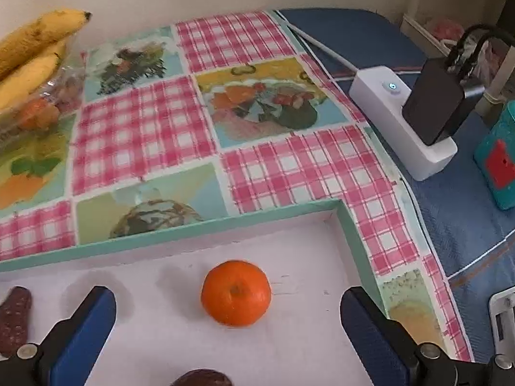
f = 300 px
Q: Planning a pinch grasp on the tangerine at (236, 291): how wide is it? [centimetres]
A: 3.8 centimetres
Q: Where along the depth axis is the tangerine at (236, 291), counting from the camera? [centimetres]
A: 15.0 centimetres
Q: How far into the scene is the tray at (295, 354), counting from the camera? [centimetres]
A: 16.0 centimetres
